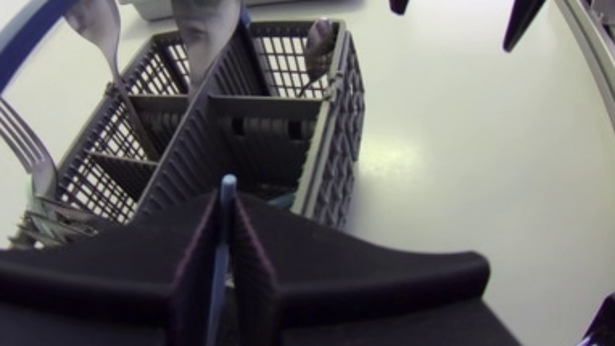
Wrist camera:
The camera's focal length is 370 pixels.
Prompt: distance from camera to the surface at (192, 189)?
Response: Approximately 20.2 cm

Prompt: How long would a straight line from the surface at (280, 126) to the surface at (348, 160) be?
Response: Approximately 4.6 cm

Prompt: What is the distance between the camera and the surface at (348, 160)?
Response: Approximately 22.3 cm

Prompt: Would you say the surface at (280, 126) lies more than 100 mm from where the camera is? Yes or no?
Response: Yes

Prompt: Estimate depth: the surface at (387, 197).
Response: Approximately 27.2 cm

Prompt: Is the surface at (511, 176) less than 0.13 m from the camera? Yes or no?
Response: No

